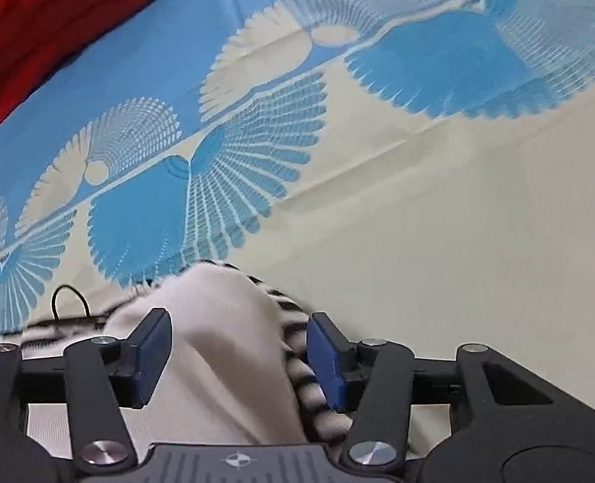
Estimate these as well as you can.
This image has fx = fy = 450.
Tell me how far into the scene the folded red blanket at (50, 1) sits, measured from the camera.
620mm.
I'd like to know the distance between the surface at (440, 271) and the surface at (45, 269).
394mm.
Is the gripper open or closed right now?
It's open.
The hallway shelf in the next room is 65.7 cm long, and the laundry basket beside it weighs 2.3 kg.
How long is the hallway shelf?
The hallway shelf is 65.7 cm long.
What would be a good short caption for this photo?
Gripper over clothing on a patterned sheet
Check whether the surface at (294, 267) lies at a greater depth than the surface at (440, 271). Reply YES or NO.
YES.
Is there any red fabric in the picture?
Yes, some red fabric shows in the top left corner.
